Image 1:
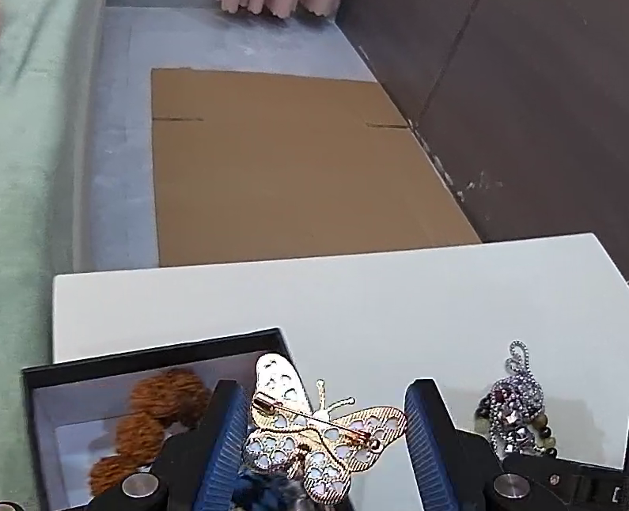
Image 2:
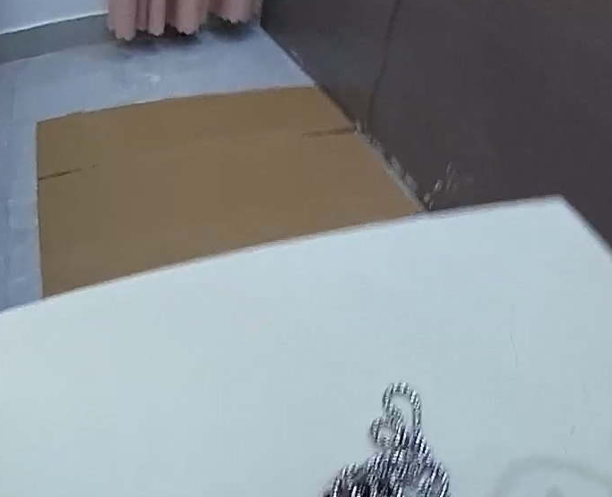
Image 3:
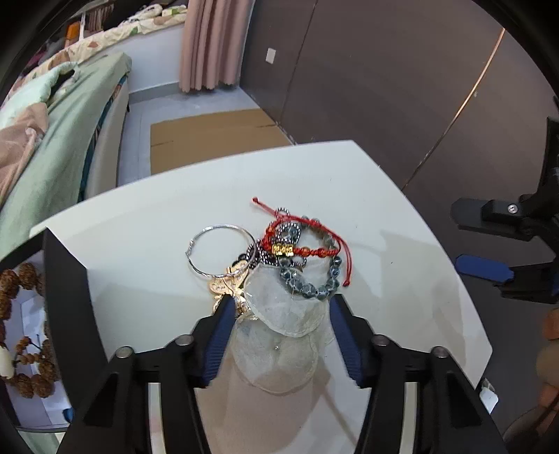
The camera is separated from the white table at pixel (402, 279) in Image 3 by 18 cm.
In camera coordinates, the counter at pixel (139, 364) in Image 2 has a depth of 19 cm.
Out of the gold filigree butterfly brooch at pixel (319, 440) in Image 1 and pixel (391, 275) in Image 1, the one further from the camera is pixel (391, 275) in Image 1.
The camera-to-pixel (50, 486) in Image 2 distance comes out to 15 cm.
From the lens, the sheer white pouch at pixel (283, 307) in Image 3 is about 13 cm away.
